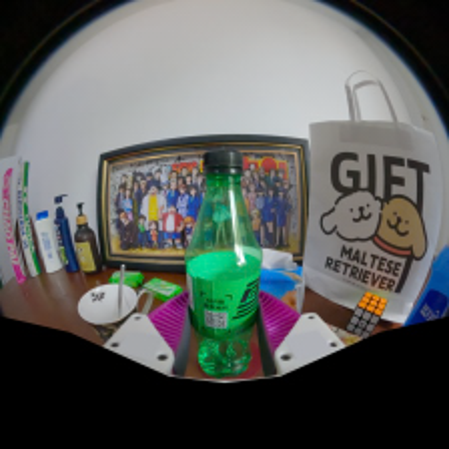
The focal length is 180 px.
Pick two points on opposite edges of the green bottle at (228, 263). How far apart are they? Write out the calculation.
Actual size ≈ 4.4 cm
Endpoints: (187, 263), (259, 263)
Apparent size = 259 − 187 = 72 px
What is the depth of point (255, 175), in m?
0.436
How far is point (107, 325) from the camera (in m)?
0.136
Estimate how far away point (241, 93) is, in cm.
43.8
